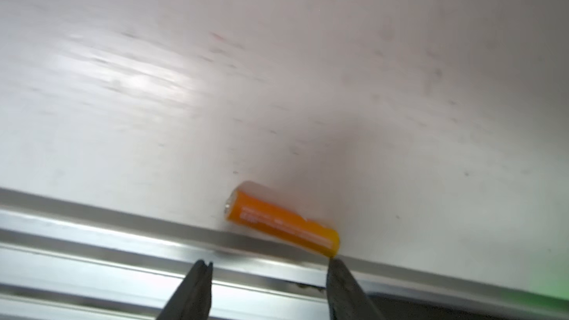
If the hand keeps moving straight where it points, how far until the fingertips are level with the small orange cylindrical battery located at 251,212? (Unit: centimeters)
0.9 centimeters
